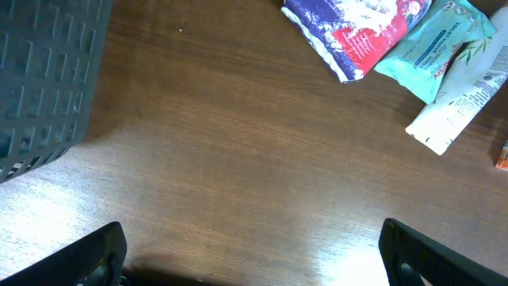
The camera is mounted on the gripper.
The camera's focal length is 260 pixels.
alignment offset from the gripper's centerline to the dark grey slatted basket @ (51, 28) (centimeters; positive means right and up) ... -18.0, 6.4
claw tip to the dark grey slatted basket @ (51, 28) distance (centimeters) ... 26.1
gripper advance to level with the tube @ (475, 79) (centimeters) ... 25.0
